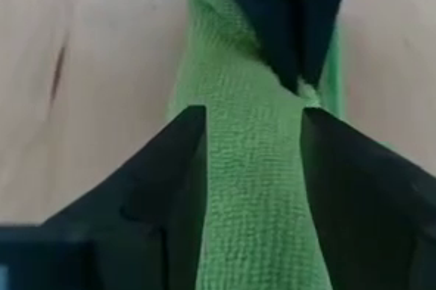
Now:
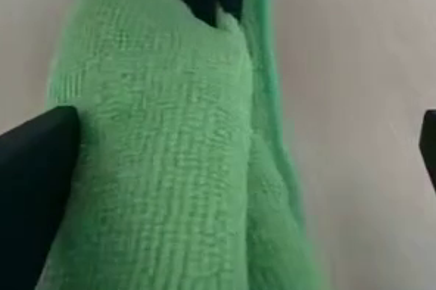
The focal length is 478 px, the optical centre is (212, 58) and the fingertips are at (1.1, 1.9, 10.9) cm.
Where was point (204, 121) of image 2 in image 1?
[300, 176]
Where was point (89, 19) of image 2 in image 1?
[202, 83]
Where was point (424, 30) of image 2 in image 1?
out of view
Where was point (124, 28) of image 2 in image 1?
[233, 94]
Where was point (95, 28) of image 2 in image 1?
[209, 91]
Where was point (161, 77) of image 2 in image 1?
[266, 138]
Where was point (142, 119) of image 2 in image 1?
[255, 169]
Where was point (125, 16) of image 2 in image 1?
[233, 84]
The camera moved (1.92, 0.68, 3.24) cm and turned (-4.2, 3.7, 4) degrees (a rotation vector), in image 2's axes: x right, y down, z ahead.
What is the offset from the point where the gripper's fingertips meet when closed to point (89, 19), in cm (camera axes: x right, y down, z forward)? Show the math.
In image 1: (202, 83)
Lens distortion: small
Without the rotation = (202, 83) rotated by (4.2, -3.7, -4) degrees = (172, 50)
Shift in x = 172 - 89 = 83 px
Pixels from centre = 172 - 212 = -40 px
Depth = (focal length * move right - pixels from centre * move ahead) / shift = (478 * 1.92 - (-40) * 3.24) / 83 = (917.76 - (-129.6)) / 83 = 1047.36 / 83 = 12.6 cm
Right of the camera = (x - centre x) * depth / focal length = (89 - 212) * 12.6 / 478 = -3.2 cm
Down from the camera = (y - centre y) * depth / focal length = (19 - 58) * 12.6 / 478 = -1.0 cm
From the fingertips = (right, down, depth) - fingertips = (-3.2, -1.0, 12.6) - (1.1, 1.9, 10.9) = (-4.3, -2.9, 1.7) cm
Between the fingers? no
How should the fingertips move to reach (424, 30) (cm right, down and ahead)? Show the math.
In image 1: out of view, so can't triangulate
Estimated depth ~ 16.7 cm
Right of the camera = (x - centre x) * depth / focal length = (424 - 212) * 16.7 / 478 = 7.4 cm
Down from the camera = (y - centre y) * depth / focal length = (30 - 58) * 16.7 / 478 = -1.0 cm
From the fingertips = (right, down, depth) - fingertips = (7.4, -1.0, 16.7) - (1.1, 1.9, 10.9) = (6.3, -2.9, 5.8) cm
Between the fingers? no
